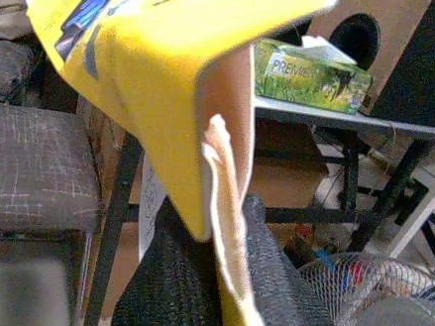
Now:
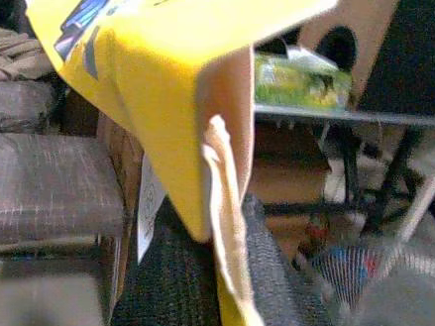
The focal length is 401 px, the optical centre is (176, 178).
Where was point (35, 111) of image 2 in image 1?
[7, 77]
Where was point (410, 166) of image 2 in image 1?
[415, 177]
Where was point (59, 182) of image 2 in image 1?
[27, 164]
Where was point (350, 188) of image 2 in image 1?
[348, 195]
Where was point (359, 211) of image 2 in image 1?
[354, 220]
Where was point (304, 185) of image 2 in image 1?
[301, 187]
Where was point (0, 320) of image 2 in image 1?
out of view
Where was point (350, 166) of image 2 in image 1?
[351, 172]
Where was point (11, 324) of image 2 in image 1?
out of view
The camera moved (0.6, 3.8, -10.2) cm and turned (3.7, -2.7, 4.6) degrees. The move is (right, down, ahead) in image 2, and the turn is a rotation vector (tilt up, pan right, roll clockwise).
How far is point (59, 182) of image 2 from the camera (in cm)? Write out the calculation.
Same point in image 1: (27, 164)
Lens distortion: small
Corrected for the turn = (27, 164) rotated by (-3.7, 2.7, -4.6) degrees = (48, 201)
Disparity in y = 201 - 182 = 19 px
Pixels from centre = 201 - 178 = 23 px
Depth = (focal length * move down - pixels from centre * move ahead) / disparity = (401 * 3.8 - 23 * (-10.2)) / 19 = (1523.8 - (-234.6)) / 19 = 1758.4 / 19 = 92.5 cm
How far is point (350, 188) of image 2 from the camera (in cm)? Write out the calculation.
Same point in image 1: (348, 195)
Lens distortion: small
Corrected for the turn = (348, 195) rotated by (-3.7, 2.7, -4.6) degrees = (373, 207)
Disparity in x = 373 - 350 = 23 px
Pixels from centre = 373 - 176 = 197 px
Depth = (focal length * move right - pixels from centre * move ahead) / disparity = (401 * 0.6 - 197 * (-10.2)) / 23 = (240.6 - (-2009.4)) / 23 = 2250 / 23 = 97.8 cm
